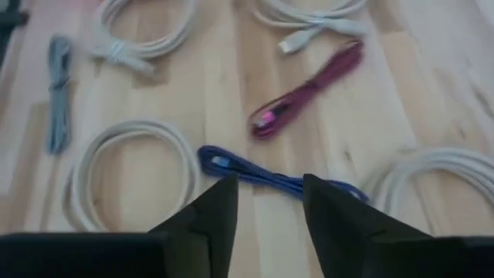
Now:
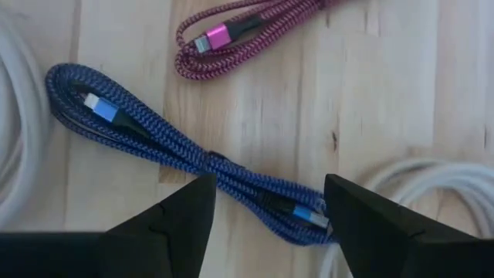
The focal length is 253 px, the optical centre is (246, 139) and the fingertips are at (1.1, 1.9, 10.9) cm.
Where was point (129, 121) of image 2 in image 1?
[235, 165]
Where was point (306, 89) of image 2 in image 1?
[322, 132]
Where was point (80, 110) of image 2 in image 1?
[213, 165]
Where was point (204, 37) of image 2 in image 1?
[261, 119]
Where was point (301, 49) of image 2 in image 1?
[314, 113]
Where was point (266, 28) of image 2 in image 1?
[291, 107]
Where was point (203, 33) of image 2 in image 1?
[261, 117]
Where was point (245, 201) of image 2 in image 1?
[300, 193]
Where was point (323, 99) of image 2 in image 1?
[333, 135]
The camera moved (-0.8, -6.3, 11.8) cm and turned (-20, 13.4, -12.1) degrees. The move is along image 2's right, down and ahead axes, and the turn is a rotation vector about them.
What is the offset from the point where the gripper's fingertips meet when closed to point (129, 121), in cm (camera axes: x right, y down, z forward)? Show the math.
Match in image 1: (235, 165)
Lens distortion: small
With the camera's turn undone = (235, 165) rotated by (20, -13.4, 12.1) degrees = (177, 65)
Disparity in y = 65 − 121 = -56 px
Pixels from centre = 65 − 139 = -74 px
Depth = (focal length × move down − pixels from centre × move ahead) / disparity = (253 × (-6.3) − (-74) × 11.8) / (-56) = (-1593.9 − (-873.2)) / (-56) = -720.7 / (-56) = 12.9 cm
Right of the camera = (x − centre x) × depth / focal length = (129 − 246) × 12.9 / 253 = -6.0 cm
Down from the camera = (y − centre y) × depth / focal length = (121 − 139) × 12.9 / 253 = -0.9 cm
Offset = (right, down, depth) − fingertips = (-6.0, -0.9, 12.9) − (1.1, 1.9, 10.9) = (-7.1, -2.8, 2.0) cm
Between the fingers? no
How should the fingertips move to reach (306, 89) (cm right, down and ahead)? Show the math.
Match in image 1: (322, 132)
Lens distortion: small
With the camera's turn undone = (322, 132) rotated by (20, -13.4, 12.1) degrees = (273, 52)
Disparity in y = 52 − 89 = -37 px
Pixels from centre = 52 − 139 = -87 px
Depth = (focal length × move down − pixels from centre × move ahead) / disparity = (253 × (-6.3) − (-87) × 11.8) / (-37) = (-1593.9 − (-1026.6)) / (-37) = -567.3 / (-37) = 15.3 cm
Right of the camera = (x − centre x) × depth / focal length = (306 − 246) × 15.3 / 253 = 3.6 cm
Down from the camera = (y − centre y) × depth / focal length = (89 − 139) × 15.3 / 253 = -3.0 cm
Offset = (right, down, depth) − fingertips = (3.6, -3.0, 15.3) − (1.1, 1.9, 10.9) = (2.5, -4.9, 4.4) cm
Between the fingers? no
